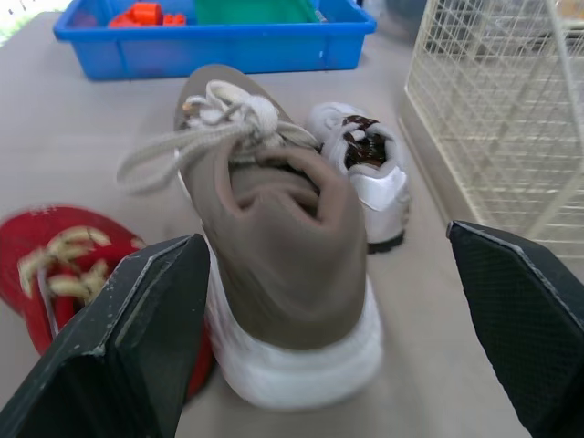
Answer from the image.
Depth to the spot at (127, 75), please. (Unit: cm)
36.4 cm

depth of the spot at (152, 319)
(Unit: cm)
6.2 cm

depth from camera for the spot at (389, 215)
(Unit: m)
0.217 m

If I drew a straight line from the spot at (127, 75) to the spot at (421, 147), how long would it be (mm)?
294 mm

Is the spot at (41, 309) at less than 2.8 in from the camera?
no

